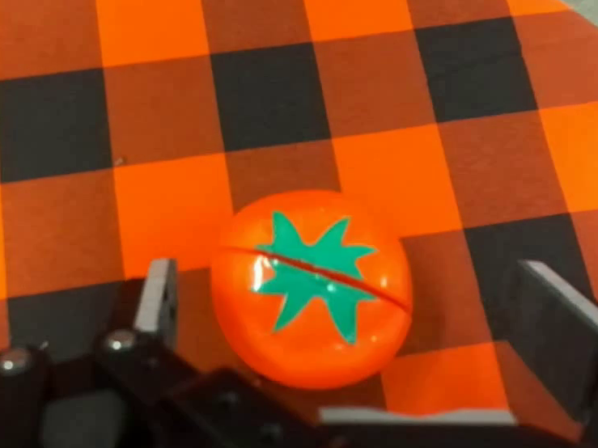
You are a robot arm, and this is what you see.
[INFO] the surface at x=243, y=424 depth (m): 0.09
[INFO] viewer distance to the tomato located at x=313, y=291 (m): 0.17
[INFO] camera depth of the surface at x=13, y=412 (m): 0.09
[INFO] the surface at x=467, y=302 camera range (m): 0.22
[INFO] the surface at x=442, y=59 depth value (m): 0.24
